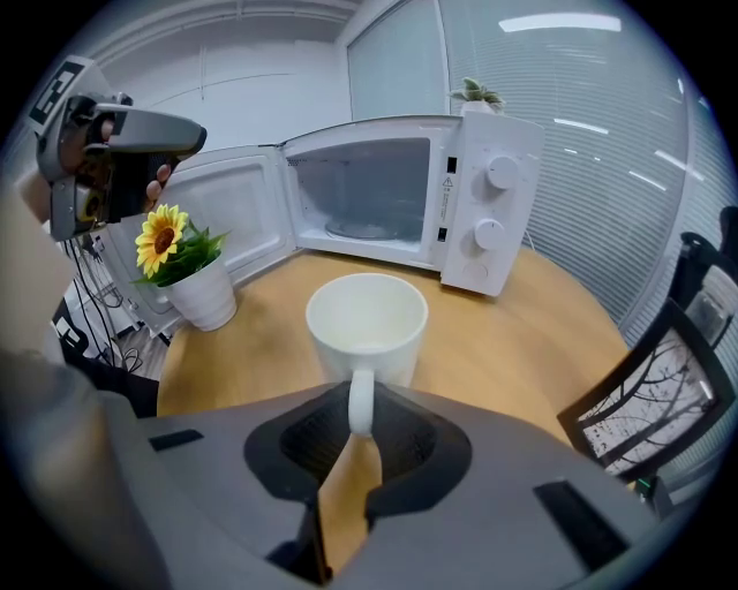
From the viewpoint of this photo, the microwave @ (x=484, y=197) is 6.7 inches away.
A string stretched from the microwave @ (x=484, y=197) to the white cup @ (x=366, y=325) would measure 8.1 inches.
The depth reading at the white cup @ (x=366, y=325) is 5.8 inches.
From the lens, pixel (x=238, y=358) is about 7.2 inches away.
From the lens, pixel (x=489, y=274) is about 8.7 inches away.
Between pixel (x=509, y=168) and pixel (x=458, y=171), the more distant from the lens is pixel (x=458, y=171).
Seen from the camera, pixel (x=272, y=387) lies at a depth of 6.2 inches.
